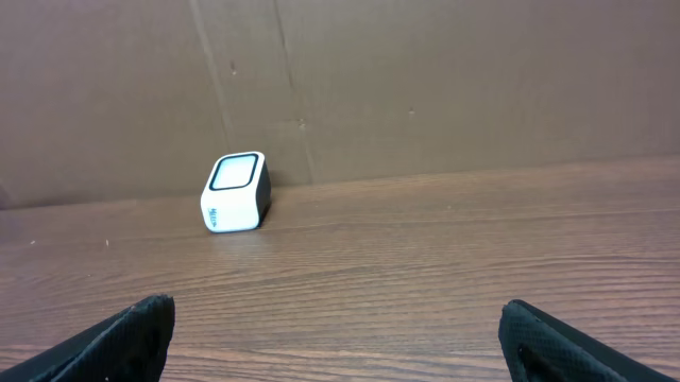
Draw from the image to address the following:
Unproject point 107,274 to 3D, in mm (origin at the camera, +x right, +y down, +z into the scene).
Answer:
(-325, 120, 484)

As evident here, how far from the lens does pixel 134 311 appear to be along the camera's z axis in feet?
0.263

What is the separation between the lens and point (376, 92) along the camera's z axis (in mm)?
579

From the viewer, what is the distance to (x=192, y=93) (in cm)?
63.4

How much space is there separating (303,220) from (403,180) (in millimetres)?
195

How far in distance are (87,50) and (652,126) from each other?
0.973 metres

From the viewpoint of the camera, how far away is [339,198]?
586 mm

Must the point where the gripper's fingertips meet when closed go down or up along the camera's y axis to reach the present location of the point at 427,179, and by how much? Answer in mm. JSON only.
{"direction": "up", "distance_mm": 52}

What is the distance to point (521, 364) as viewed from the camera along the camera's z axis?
0.277 ft

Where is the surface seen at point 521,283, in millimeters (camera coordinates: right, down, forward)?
(185, 95, 345)

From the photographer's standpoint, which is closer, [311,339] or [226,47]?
[311,339]

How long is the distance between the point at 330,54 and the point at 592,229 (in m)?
0.442

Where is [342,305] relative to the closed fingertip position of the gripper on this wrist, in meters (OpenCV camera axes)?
(0.006, 0.085, 0.263)

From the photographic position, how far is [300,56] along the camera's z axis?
574 millimetres

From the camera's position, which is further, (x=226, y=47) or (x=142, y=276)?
(x=226, y=47)

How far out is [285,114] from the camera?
24.46 inches

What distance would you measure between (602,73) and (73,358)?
2.187 ft

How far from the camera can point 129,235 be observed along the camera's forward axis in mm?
587

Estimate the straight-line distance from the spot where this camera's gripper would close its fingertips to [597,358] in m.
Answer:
0.058

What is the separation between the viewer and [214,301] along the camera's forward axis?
39.4cm

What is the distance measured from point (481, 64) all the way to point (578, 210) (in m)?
0.256

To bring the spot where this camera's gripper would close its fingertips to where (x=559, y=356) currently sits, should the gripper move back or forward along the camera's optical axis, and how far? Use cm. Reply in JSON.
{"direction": "back", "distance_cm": 2.5}

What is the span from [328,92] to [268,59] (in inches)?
4.59

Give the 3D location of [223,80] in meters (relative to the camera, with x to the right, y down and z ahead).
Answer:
(-0.202, -0.196, 0.613)

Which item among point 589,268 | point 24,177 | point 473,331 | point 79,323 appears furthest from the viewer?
point 24,177

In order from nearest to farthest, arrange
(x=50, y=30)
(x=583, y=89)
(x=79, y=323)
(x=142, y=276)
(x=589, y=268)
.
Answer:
1. (x=589, y=268)
2. (x=79, y=323)
3. (x=142, y=276)
4. (x=583, y=89)
5. (x=50, y=30)

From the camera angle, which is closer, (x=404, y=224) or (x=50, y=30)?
(x=404, y=224)
